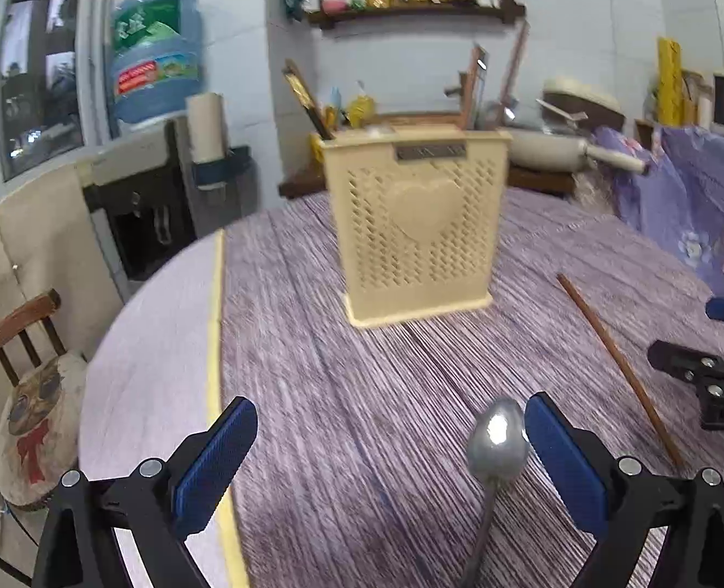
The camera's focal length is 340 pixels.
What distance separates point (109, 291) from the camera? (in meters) ~0.79 meters
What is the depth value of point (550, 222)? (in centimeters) ~45 centimeters
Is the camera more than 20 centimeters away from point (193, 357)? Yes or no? yes
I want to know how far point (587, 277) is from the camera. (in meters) ~0.32 meters
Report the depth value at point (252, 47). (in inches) ~28 inches
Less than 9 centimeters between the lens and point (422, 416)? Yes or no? no
